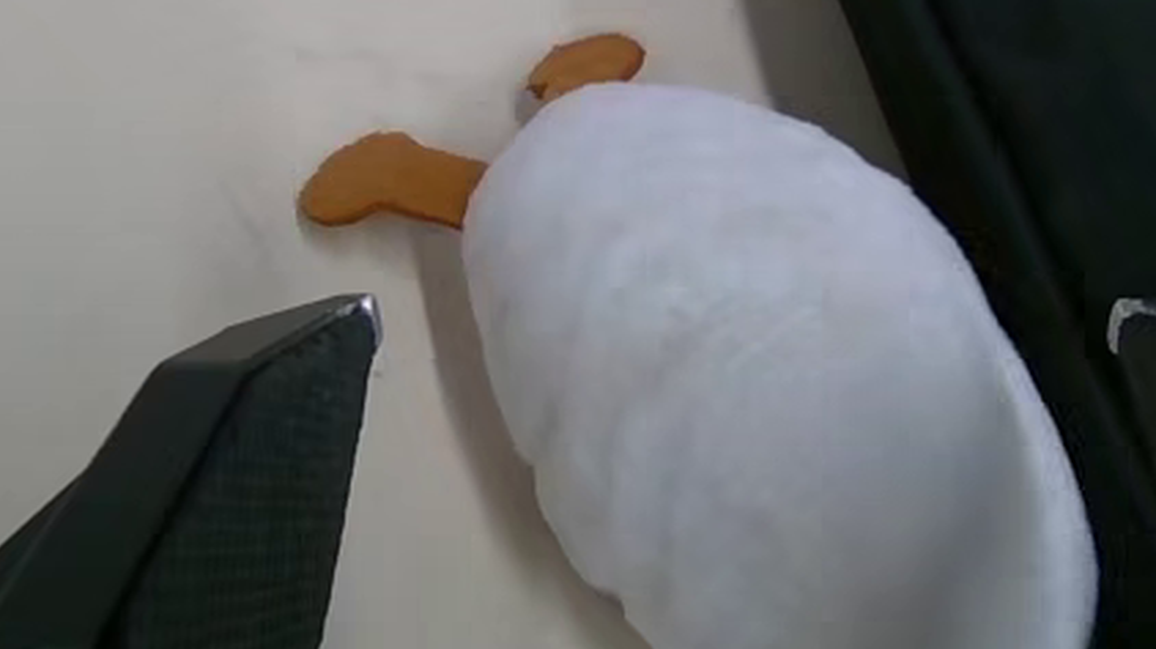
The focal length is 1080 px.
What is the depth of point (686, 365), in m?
0.11
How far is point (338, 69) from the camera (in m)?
0.16
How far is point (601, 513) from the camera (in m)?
0.11
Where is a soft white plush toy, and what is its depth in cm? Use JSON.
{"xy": [784, 431], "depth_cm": 10.8}
